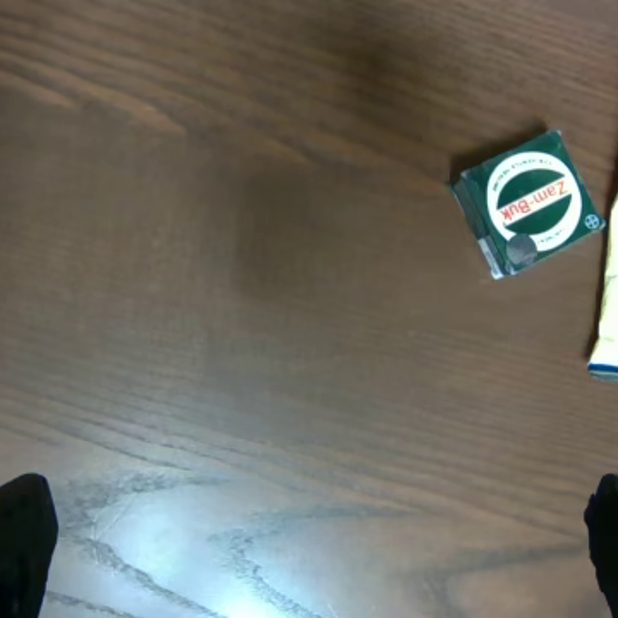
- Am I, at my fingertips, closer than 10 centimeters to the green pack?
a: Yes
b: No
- b: No
